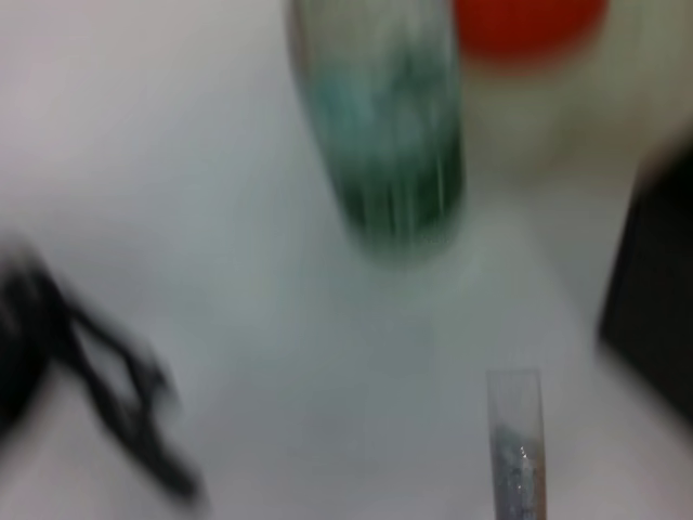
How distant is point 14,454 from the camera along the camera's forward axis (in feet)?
1.00

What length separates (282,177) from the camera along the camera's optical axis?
0.35 metres

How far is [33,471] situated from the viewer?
30.1cm

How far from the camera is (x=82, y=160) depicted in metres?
0.39

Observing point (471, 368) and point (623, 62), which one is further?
point (623, 62)

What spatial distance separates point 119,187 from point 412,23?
0.23 m

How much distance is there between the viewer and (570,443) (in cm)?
26.2

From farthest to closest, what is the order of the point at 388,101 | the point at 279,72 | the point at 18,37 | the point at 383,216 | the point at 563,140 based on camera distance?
the point at 18,37 → the point at 279,72 → the point at 563,140 → the point at 383,216 → the point at 388,101

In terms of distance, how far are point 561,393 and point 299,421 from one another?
112 mm

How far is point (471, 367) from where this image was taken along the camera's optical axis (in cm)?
28.4

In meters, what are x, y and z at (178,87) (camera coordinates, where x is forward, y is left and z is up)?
(0.400, 0.106, 0.106)

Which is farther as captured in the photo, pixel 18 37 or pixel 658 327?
pixel 18 37

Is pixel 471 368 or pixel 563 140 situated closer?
pixel 471 368

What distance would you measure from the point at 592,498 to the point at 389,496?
7.8cm

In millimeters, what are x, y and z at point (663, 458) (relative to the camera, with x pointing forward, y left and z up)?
(253, -118, -75)

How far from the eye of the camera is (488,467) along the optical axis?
265 mm

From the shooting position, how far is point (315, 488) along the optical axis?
0.27m

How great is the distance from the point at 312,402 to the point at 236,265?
3.32 inches

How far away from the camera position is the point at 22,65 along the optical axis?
0.44 meters

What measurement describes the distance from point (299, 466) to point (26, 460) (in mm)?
129

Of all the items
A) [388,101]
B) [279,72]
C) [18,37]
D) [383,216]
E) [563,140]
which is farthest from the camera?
[18,37]

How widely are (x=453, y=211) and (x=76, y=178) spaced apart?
0.23 meters

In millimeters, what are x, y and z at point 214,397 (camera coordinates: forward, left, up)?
(301, 63, -62)
